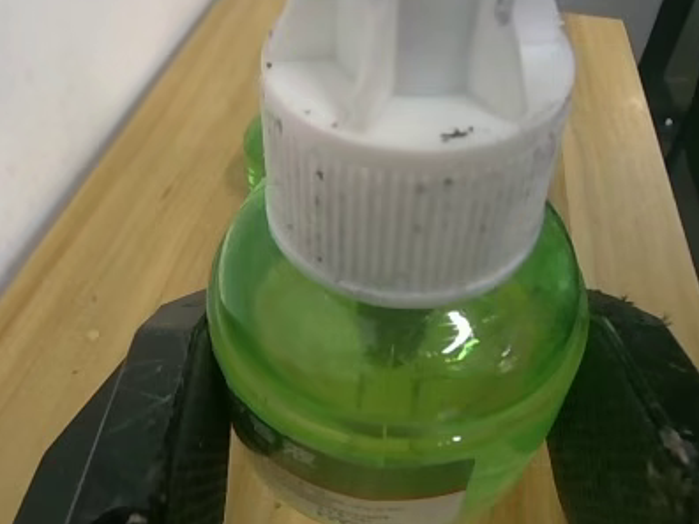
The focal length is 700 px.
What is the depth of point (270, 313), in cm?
6.7
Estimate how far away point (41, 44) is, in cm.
30.1
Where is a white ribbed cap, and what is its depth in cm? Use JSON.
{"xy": [417, 67], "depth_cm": 5.4}
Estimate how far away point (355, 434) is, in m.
0.065
